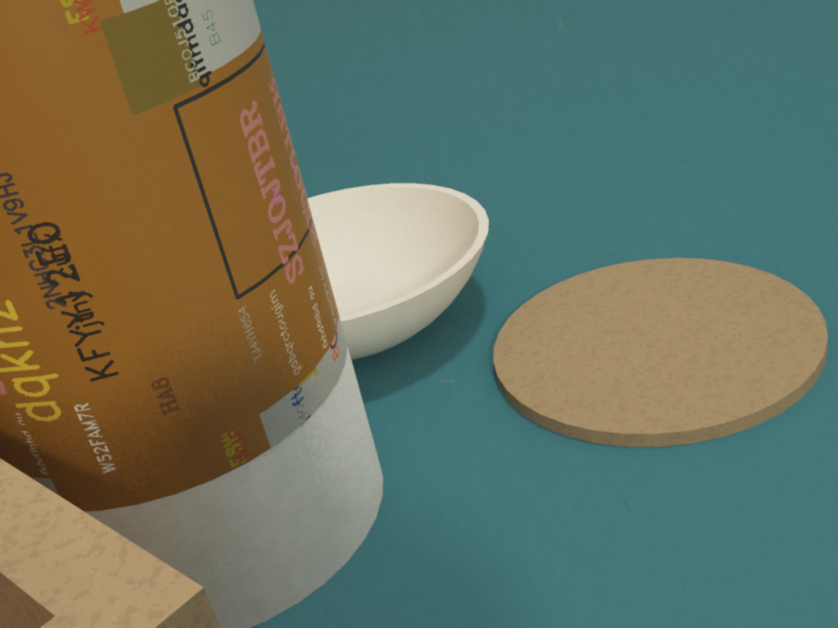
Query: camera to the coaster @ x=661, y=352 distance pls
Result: 10.8 inches
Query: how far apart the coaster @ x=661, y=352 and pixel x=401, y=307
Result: 2.8 inches
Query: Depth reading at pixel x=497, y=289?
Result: 13.0 inches
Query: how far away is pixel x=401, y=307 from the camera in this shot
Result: 11.0 inches
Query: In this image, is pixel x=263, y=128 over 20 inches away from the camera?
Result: No
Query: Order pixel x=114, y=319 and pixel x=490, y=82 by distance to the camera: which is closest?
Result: Pixel x=114, y=319
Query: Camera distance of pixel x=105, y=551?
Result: 5.2 inches
